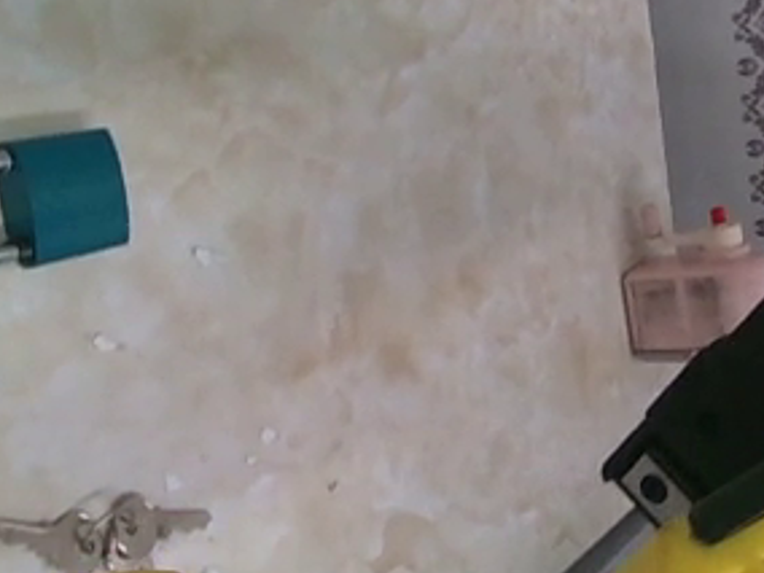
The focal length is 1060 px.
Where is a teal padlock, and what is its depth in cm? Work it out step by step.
Location: (22, 197)
Edges: (15, 141), (36, 269)
Size in the image = sqrt((36 - 15)^2 + (269 - 141)^2) = 130 px
Actual size: about 3.7 cm
Distance from the camera = focal length * actual size / size in the image = 1060 * 3.7 / 130 = 30.2 cm
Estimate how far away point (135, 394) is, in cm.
34.6
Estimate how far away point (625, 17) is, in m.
0.700
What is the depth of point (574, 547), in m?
0.598
